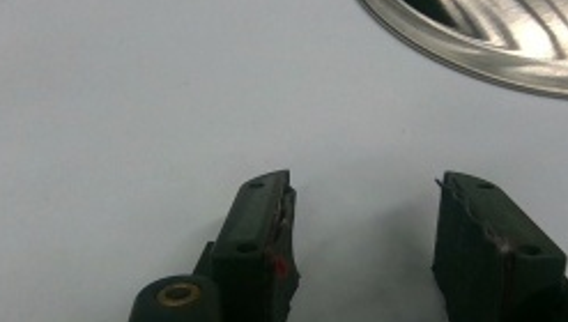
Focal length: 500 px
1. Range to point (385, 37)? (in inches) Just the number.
5.9
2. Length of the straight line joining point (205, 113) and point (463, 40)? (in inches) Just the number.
3.0
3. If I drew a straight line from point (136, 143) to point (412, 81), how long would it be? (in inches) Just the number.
3.0
